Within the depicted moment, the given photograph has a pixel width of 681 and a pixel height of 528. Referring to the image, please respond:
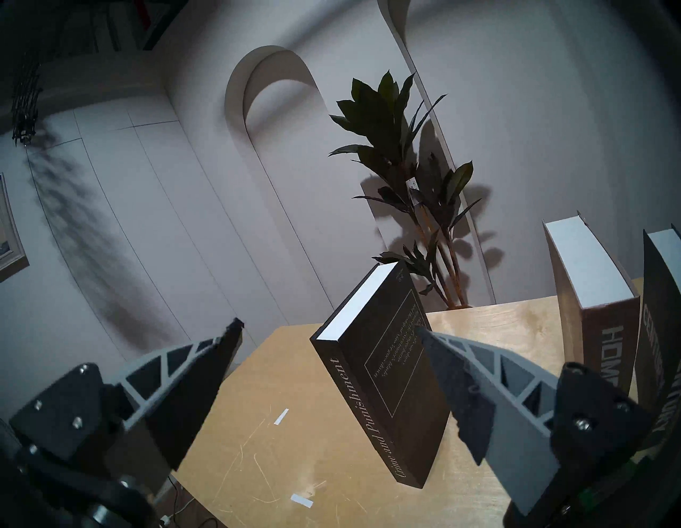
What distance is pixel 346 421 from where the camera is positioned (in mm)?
466

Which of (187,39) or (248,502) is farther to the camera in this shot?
(187,39)

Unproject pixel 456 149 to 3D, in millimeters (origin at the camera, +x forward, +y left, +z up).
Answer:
(1366, -681, 626)

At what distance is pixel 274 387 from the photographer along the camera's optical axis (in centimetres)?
67.0

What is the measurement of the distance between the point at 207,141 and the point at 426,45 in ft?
5.430

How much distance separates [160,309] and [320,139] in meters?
1.540

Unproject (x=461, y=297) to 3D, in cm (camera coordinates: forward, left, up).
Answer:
(143.4, -72.9, -20.3)

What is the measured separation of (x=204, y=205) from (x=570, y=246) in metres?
2.220

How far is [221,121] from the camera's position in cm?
177.6

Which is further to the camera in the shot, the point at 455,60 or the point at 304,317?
the point at 304,317

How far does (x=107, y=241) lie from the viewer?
138.4cm

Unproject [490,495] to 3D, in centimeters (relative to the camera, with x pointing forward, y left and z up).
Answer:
(24.4, -19.0, -28.4)

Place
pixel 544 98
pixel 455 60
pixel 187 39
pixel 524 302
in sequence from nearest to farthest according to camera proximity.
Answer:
pixel 524 302, pixel 544 98, pixel 455 60, pixel 187 39

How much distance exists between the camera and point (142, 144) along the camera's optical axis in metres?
1.649

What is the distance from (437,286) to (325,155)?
111.4 cm

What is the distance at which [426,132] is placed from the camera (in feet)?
4.021

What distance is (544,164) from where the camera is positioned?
3.849ft

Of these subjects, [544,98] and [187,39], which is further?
[187,39]

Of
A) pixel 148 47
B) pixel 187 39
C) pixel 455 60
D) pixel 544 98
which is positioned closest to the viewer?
pixel 544 98

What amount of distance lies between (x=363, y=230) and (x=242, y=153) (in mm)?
1074

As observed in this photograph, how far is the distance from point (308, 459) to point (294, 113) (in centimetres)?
188.8

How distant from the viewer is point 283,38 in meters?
1.323

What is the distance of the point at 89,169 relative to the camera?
134.2 cm
